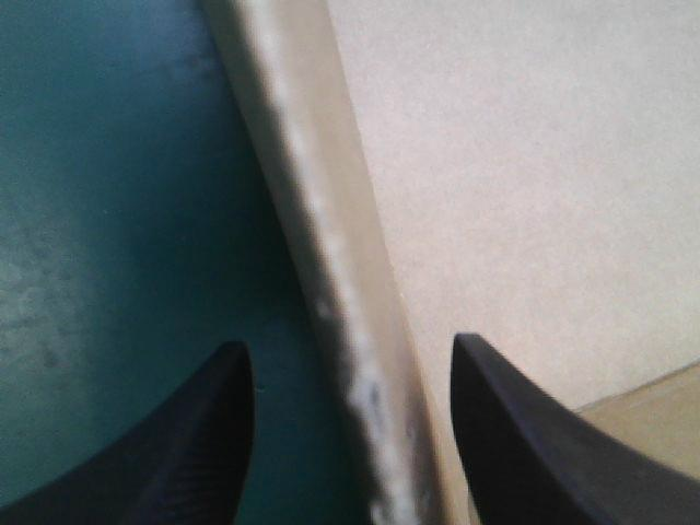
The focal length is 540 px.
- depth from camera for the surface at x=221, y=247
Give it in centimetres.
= 15.5
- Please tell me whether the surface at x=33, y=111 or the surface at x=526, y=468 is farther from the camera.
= surface at x=33, y=111
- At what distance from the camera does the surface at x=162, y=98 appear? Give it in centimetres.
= 14.3
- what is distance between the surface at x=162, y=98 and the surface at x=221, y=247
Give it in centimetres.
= 4.3
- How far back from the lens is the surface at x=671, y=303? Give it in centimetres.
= 19.2
